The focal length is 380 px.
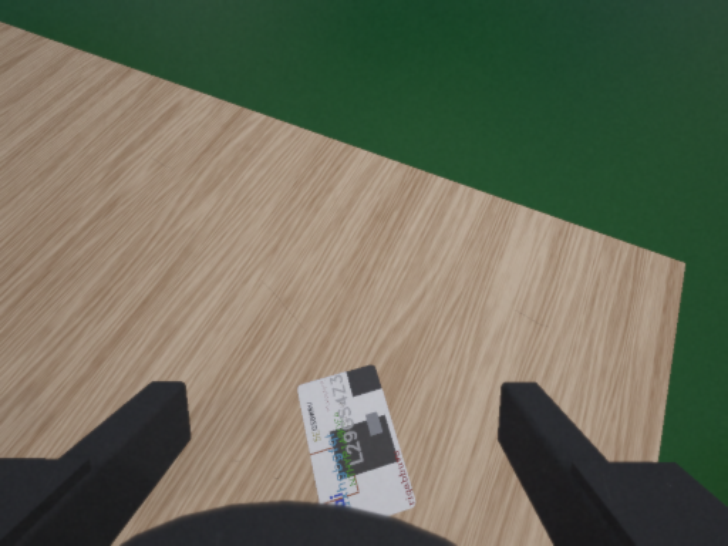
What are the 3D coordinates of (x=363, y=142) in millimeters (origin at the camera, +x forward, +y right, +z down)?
(1448, -3, -502)

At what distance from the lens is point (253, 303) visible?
279mm

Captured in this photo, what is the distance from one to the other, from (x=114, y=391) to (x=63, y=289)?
100 mm

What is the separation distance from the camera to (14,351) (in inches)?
10.52

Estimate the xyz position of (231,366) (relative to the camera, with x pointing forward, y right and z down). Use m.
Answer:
(0.258, -0.091, 0.064)

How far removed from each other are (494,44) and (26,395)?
6.605 ft

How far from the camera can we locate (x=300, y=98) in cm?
157.6

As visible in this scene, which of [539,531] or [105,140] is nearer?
[539,531]

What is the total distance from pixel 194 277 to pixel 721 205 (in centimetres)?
167.3

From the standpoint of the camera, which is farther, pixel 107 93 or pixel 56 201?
pixel 107 93

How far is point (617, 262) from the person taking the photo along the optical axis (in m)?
0.287

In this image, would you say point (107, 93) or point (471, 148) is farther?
point (471, 148)

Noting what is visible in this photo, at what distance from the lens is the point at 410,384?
0.249m

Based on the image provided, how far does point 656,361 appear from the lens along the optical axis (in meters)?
0.251

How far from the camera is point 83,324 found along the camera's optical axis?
0.903 ft

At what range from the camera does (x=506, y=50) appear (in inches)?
66.41

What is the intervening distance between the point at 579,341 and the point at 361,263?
0.536ft
